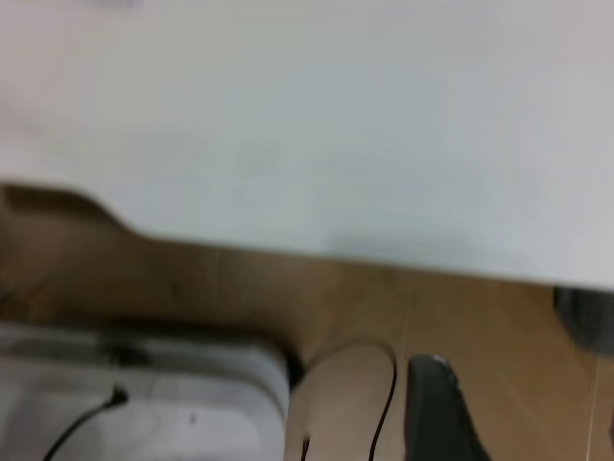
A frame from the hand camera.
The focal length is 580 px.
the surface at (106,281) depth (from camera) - 29.5 inches.
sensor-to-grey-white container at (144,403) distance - 22.5 inches.
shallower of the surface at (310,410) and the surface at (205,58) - The surface at (205,58).
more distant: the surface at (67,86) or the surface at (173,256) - The surface at (173,256).
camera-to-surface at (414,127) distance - 15.7 inches.
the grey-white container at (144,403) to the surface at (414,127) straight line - 14.7 inches.
